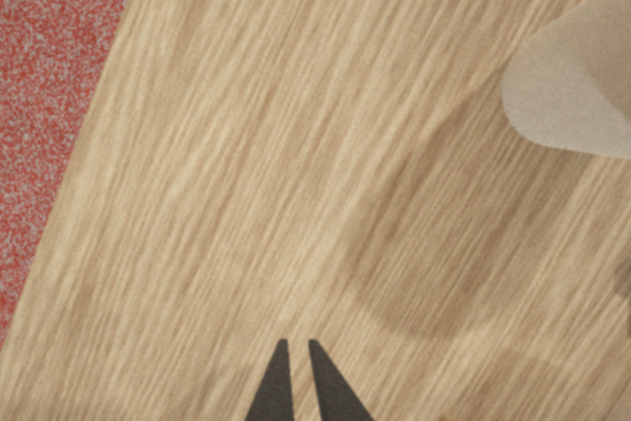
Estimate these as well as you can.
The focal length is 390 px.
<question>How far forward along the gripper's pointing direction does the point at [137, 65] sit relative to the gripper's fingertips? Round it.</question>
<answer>Around 5cm to go.</answer>
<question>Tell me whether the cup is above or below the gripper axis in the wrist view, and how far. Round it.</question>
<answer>Move 8cm up.</answer>
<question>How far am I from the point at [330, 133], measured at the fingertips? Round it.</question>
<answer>8cm in a straight line.</answer>
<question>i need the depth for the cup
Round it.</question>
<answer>Its depth is about 9cm.</answer>
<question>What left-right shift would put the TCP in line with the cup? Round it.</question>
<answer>Around 7cm right.</answer>
